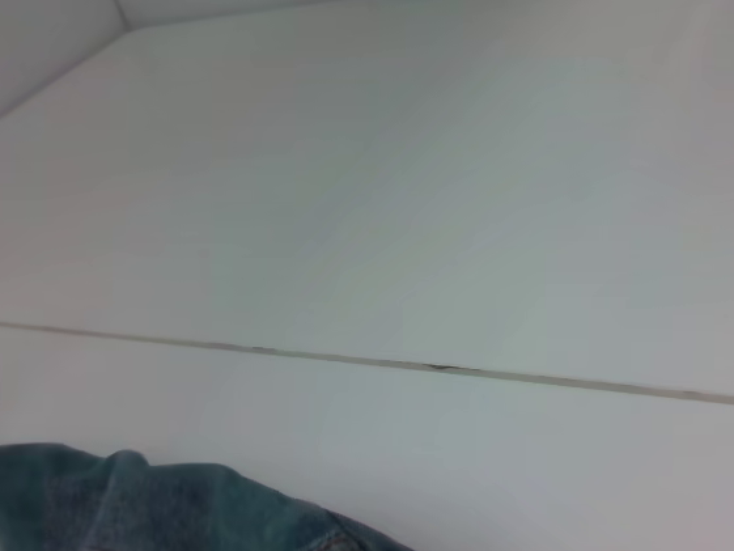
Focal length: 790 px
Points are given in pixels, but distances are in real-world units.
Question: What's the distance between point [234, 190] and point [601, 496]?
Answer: Around 41.4cm.

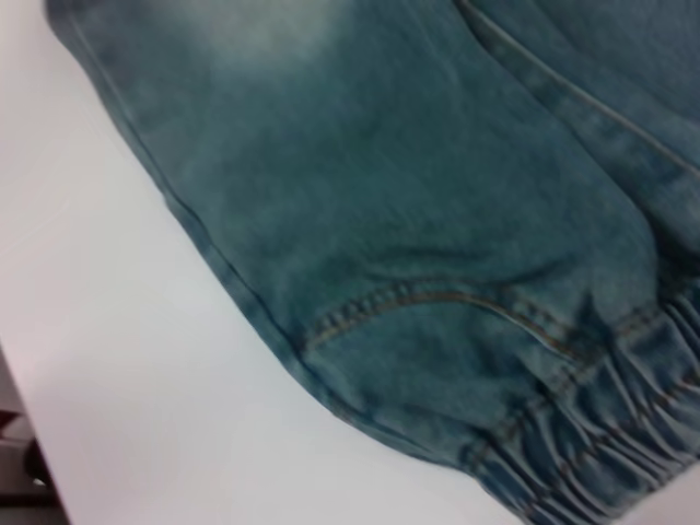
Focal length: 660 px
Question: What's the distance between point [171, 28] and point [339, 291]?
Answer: Around 19.8cm.

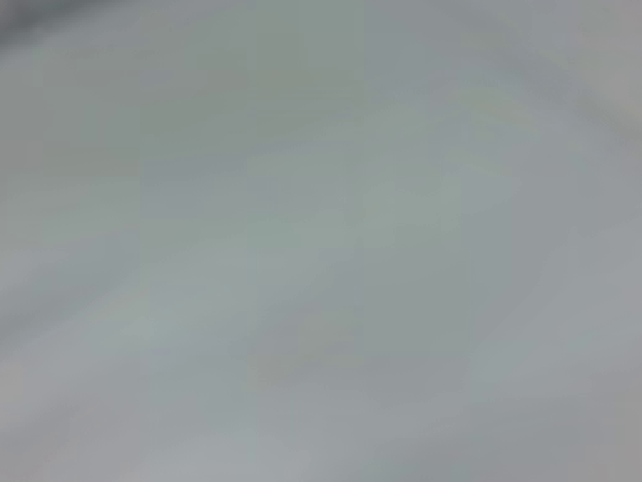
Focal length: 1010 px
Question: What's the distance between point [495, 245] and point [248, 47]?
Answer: Around 22.4cm.

